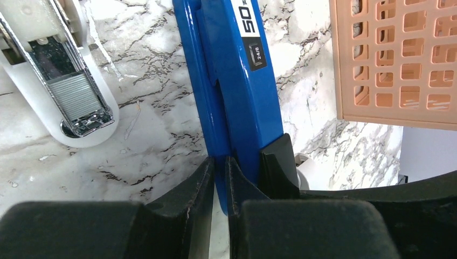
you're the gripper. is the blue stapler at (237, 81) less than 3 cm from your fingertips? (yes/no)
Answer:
no
